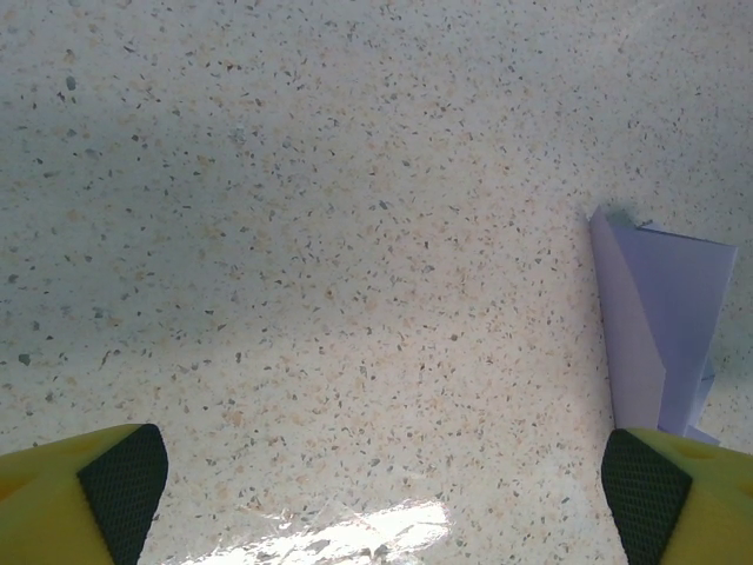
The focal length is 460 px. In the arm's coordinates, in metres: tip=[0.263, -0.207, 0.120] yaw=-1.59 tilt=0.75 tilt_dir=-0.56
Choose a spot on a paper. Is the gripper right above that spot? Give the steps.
Paper: at (637, 270)
Where the gripper would land: (272, 400)
Error right in the image: about 0.194 m
Error up in the image: about 0.065 m
Image right, in the arm's axes = (cos(yaw), sin(yaw)) = (cos(-1.59), sin(-1.59)) = (-0.019, -1.000)
Image up, in the arm's axes = (-sin(yaw), cos(yaw)) = (1.000, -0.019)
Move = error right * image right + error up * image up = 0.194 * (-0.019, -1.000) + 0.065 * (1.000, -0.019) = (0.061, -0.195) m
Target = tip + move = (0.263, -0.207) + (0.061, -0.195) = (0.324, -0.402) m
Length of the move = sqrt(0.061^2 + (-0.195)^2) = 0.204 m
Lined up (within 0.02 m)? 0.204 >= 0.02, so no
